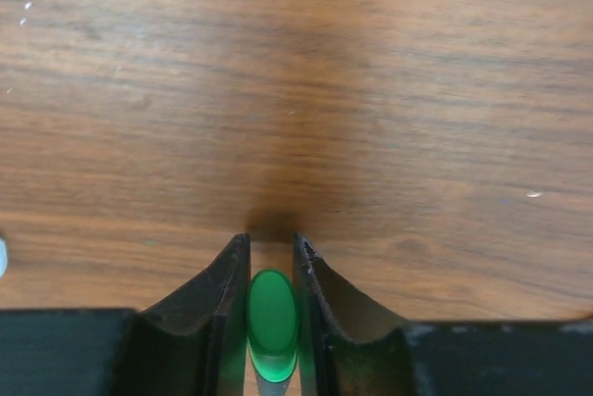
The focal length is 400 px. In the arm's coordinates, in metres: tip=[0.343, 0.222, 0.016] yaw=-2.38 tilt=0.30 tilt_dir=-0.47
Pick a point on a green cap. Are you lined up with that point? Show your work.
Green cap: pixel (272, 315)
Going straight down, the gripper lands at: (271, 242)
Offset right in the picture ≈ 0.005 m
Offset up in the picture ≈ 0.006 m (measured parallel to the ground, though from here the point appears below the landing spot)
Picture right, in the arm's axes = (cos(yaw), sin(yaw)) = (cos(-2.38), sin(-2.38)) = (-0.724, -0.690)
Picture up, in the arm's axes = (-sin(yaw), cos(yaw)) = (0.690, -0.724)
Move = offset right × picture right + offset up × picture up = 0.005 × (-0.724, -0.690) + 0.006 × (0.690, -0.724) = (0.001, -0.008) m
New position = tip + move = (0.343, 0.222) + (0.001, -0.008) = (0.344, 0.214) m
Distance to move = √(0.001² + (-0.008)²) = 0.008 m
Lined up (within 0.02 m)? 0.008 < 0.02, so yes
